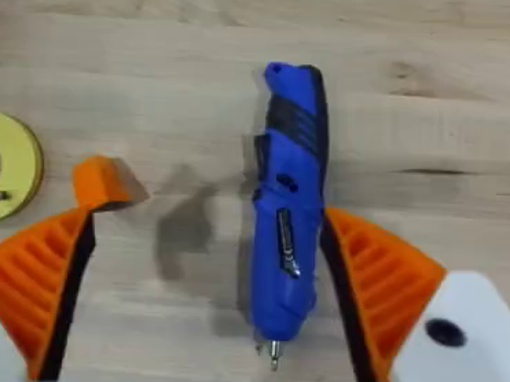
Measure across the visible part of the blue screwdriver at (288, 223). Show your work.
Real size ≈ 20.1 cm
Edges: (285, 341), (293, 67)
Apparent size = √((293 − 285)² + (341 − 67)²) = 274 px
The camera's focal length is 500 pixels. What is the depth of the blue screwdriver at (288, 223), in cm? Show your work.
Distance = focal length × real size / apparent size = 500 × 20.1 / 274 = 36.7 cm
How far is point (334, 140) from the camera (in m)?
0.401
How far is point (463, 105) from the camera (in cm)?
39.7
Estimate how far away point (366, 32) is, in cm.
40.1
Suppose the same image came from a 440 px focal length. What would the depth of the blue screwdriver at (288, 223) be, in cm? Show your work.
Distance = focal length × real size / apparent size = 440 × 20.1 / 274 = 32.3 cm
